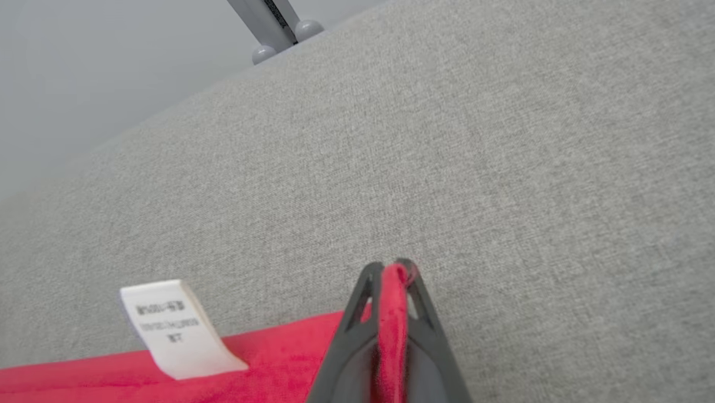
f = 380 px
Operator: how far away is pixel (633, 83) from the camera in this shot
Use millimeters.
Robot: 139 mm
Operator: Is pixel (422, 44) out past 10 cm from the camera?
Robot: yes
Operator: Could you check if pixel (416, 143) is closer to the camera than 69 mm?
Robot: no
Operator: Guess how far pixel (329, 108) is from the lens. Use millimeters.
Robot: 206 mm
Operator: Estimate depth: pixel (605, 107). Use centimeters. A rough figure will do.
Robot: 14 cm
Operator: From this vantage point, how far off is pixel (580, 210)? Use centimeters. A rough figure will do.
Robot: 12 cm
